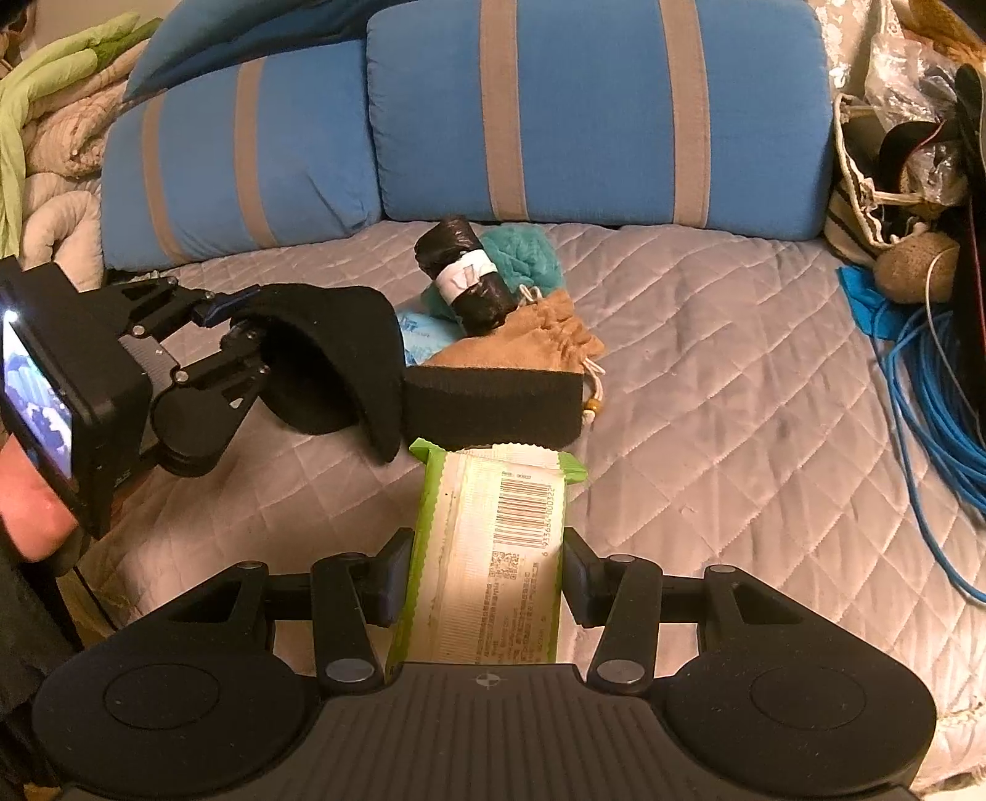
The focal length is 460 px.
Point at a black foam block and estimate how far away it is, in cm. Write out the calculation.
Pixel: (456, 407)
Edges: (403, 407), (581, 412)
Size in pixels = sqrt((581 - 403)^2 + (412 - 407)^2) = 178 px
Actual size: about 10.9 cm
Distance = focal length * actual size / size in pixels = 460 * 10.9 / 178 = 28.2 cm
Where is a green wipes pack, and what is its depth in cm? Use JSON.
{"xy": [484, 585], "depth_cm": 12.6}
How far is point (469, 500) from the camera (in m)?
0.136
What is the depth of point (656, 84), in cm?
36.2
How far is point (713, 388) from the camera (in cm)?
31.3
